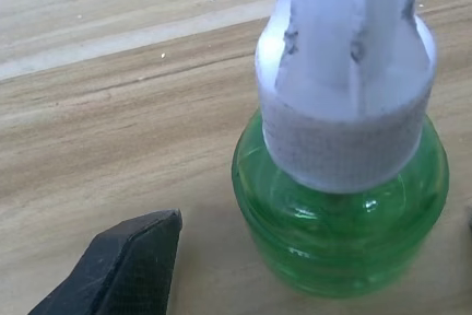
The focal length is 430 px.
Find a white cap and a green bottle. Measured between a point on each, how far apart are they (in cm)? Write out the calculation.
White cap: at (350, 96), depth ≈ 5.5 cm
Green bottle: at (340, 165), depth ≈ 6.2 cm
Offset across the image ≈ 0.8 cm
Depth offset = 6.2 − 5.5 = 0.7 cm
Distance = √(offset across the image² + depth offset²) = √(0.8² + 0.7²) = 1.1 cm
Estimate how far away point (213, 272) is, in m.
0.103
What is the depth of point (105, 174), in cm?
12.5
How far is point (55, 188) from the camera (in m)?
0.123
